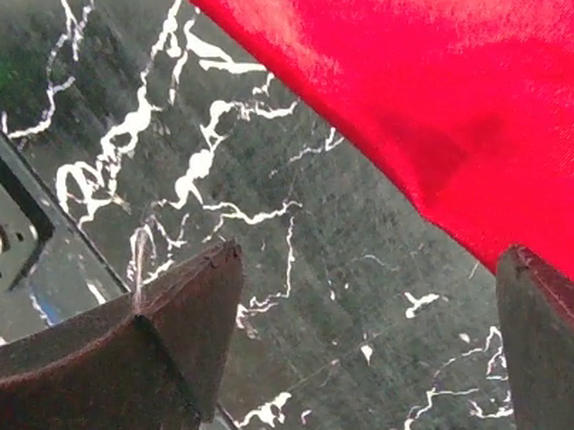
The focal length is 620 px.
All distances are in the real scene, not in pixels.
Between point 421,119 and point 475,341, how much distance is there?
0.269 feet

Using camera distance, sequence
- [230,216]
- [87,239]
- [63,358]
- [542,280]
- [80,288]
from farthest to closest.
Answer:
[80,288], [87,239], [230,216], [542,280], [63,358]

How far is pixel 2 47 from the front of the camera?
11.68 inches

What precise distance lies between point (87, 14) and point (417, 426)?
8.15 inches

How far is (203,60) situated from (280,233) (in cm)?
7.0

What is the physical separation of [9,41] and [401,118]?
19.9 centimetres

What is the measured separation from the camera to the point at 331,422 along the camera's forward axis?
0.865 ft

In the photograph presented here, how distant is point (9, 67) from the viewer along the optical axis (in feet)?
0.982

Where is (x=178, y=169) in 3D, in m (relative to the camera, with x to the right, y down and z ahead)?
(-0.043, -0.019, 0.259)

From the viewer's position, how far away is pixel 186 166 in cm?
25.6

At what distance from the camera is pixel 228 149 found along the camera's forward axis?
0.785ft

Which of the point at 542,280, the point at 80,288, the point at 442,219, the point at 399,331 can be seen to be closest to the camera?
the point at 542,280

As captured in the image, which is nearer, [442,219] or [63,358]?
[63,358]

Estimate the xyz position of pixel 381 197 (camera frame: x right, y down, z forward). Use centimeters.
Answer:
(3.2, -0.6, 20.6)

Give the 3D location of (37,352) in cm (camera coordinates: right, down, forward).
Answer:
(-3.3, 1.8, 9.0)

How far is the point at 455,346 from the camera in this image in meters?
0.212

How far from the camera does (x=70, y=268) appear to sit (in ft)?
1.105

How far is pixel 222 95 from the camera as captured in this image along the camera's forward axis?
0.231 metres

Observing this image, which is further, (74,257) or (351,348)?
(74,257)

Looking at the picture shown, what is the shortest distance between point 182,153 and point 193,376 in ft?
0.472

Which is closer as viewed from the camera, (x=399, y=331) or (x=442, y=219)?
(x=442, y=219)

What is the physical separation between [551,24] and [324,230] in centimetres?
11.0

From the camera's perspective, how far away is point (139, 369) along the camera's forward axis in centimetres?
9.9
